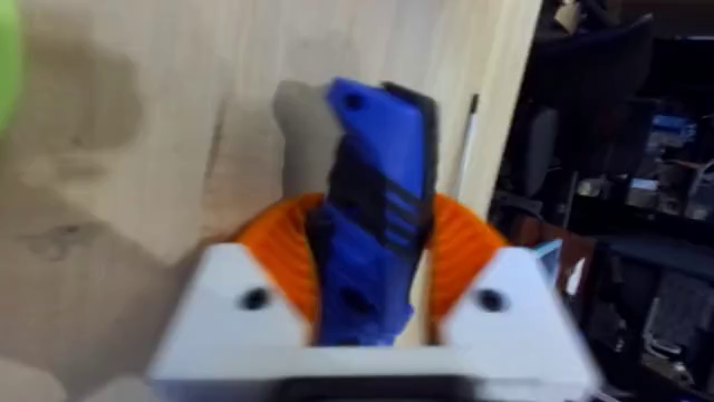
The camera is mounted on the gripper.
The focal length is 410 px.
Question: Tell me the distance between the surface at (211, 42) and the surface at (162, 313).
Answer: The estimated distance from the surface at (162, 313) to the surface at (211, 42) is 10.1 cm.

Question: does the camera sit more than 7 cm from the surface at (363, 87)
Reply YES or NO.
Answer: YES

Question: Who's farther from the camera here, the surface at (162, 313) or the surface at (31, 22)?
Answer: Measured from the camera, the farther of the surface at (162, 313) and the surface at (31, 22) is the surface at (162, 313).

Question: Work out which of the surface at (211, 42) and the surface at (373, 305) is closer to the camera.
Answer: Comparing the surface at (211, 42) and the surface at (373, 305), the smaller distance from the camera belongs to the surface at (211, 42).

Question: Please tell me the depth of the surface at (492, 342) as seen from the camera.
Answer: The distance between the lens and the surface at (492, 342) is 11.7 cm.

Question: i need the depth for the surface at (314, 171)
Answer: Relative to the camera, the surface at (314, 171) sits at a depth of 19.8 cm.

